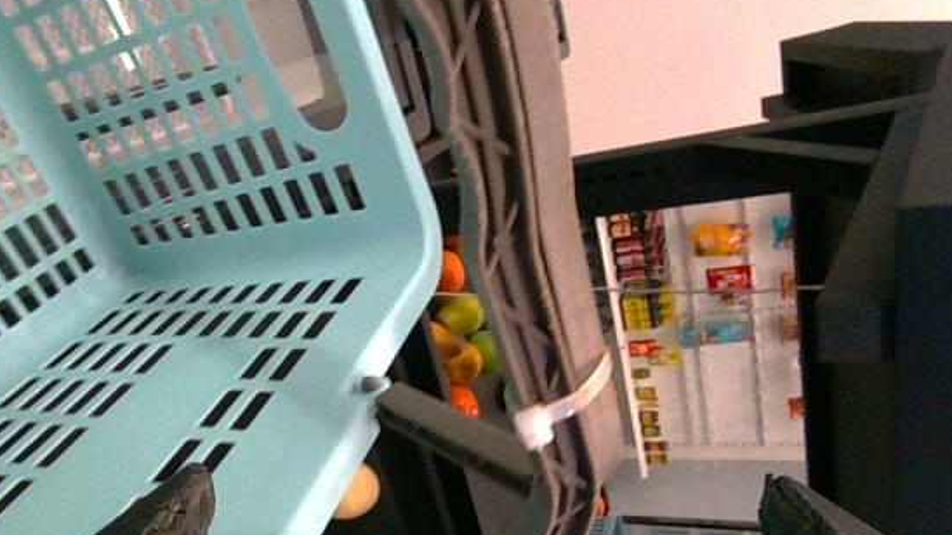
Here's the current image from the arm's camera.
[request] Measured from the camera, is the grey handle at 537,351 closer or farther than the light blue basket at 127,266?
[reply] closer
[request] Should the light blue basket at 127,266 go left or right, in this view, to end up in line with the gripper?
[reply] right
[request] Which direction, right or left, takes the gripper farther from the grey handle at 537,351?
[reply] left
[request] Ignoring left and right, is the grey handle at 537,351 up or down from the light blue basket at 127,266 in the picture?
[reply] down
